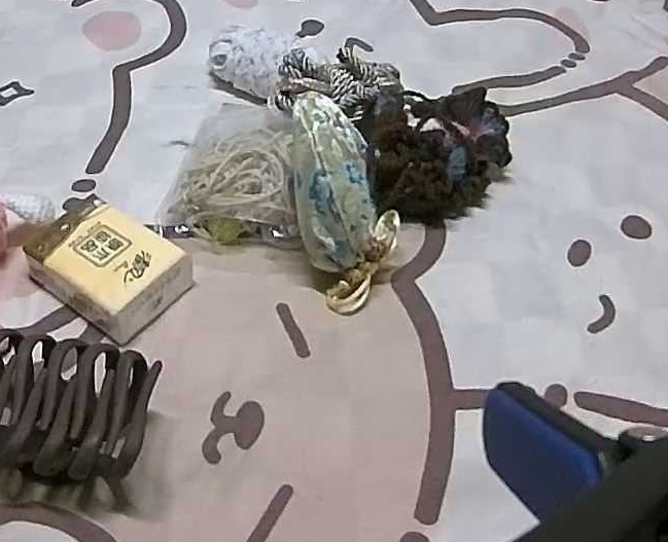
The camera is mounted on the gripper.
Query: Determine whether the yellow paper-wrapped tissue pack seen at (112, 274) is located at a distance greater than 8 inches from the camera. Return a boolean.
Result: true
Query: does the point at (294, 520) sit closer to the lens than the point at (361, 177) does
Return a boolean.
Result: true
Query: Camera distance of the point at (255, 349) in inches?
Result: About 14.5 inches from the camera.
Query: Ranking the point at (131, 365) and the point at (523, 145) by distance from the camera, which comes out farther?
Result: The farther one is the point at (523, 145).
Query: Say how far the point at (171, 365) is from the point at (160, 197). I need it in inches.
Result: roughly 4.5 inches
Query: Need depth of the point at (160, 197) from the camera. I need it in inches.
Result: 17.0 inches, roughly.
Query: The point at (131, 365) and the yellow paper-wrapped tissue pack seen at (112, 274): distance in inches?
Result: roughly 2.6 inches
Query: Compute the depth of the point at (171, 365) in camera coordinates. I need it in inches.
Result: It's roughly 14.2 inches from the lens.
